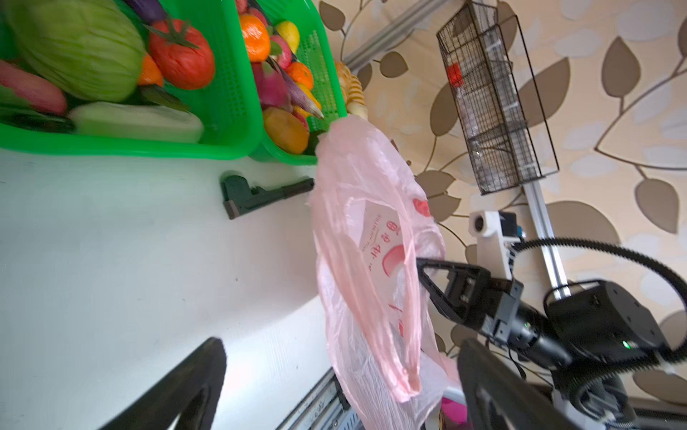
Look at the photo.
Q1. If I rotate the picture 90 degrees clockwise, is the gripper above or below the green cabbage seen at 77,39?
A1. below

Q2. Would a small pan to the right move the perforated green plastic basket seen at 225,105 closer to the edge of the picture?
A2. yes

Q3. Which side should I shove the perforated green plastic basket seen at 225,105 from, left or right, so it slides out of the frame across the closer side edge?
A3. right

